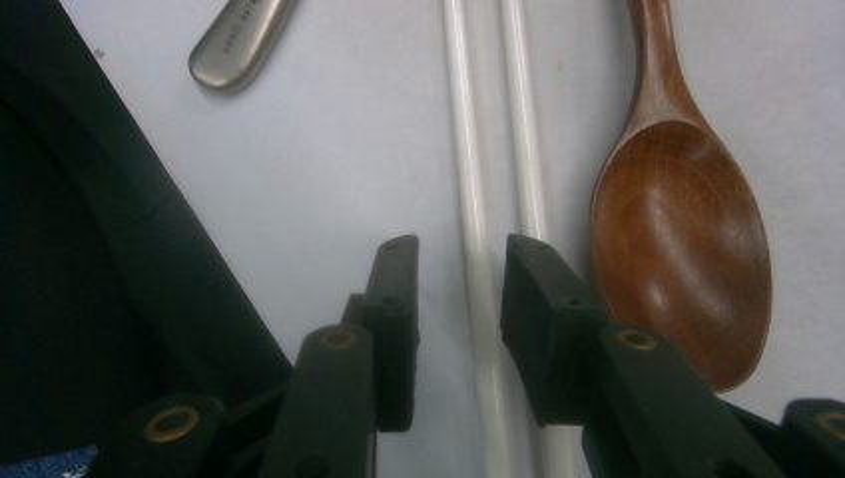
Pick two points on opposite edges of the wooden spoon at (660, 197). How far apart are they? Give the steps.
Physical size ≈ 3.8 cm
Edge pixels: (591, 206), (748, 186)
Size in the image = sqrt((748 - 591)^2 + (206 - 186)^2) = 158 px
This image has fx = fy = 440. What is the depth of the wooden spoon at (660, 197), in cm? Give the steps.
Depth = focal length * physical size / size in the image = 440 * 3.8 / 158 = 10.6 cm
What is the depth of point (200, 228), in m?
0.128
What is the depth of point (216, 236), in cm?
12.8
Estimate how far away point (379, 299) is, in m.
0.074
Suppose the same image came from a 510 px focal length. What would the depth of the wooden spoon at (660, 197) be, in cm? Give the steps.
Depth = focal length * physical size / size in the image = 510 * 3.8 / 158 = 12.3 cm
